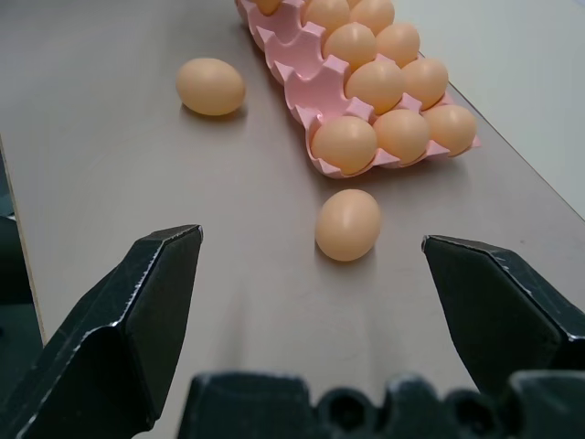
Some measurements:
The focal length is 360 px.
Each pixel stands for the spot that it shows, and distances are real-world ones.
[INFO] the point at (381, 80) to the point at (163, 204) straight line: 18 cm
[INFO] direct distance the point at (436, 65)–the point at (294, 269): 20 cm
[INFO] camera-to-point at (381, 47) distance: 31 cm
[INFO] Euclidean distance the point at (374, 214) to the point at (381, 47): 17 cm
